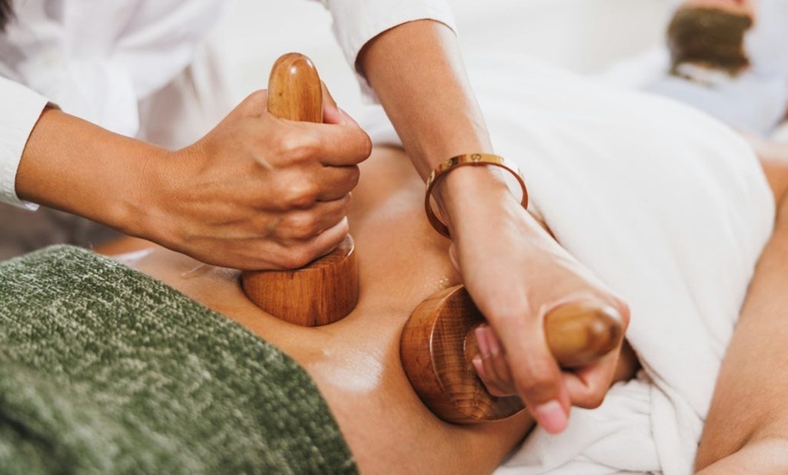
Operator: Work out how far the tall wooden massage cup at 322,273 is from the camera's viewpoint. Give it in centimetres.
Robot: It's roughly 69.5 cm from the lens.
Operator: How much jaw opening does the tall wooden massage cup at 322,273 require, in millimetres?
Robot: 71 mm wide.
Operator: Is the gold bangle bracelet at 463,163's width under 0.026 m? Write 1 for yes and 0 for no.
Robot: 0
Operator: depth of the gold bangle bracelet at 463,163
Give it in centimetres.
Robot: The gold bangle bracelet at 463,163 sits about 68.0 cm away.
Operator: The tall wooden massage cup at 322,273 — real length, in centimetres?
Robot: Around 16.8 cm long.
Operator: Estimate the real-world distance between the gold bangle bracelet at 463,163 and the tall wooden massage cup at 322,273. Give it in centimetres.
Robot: roughly 10.9 cm
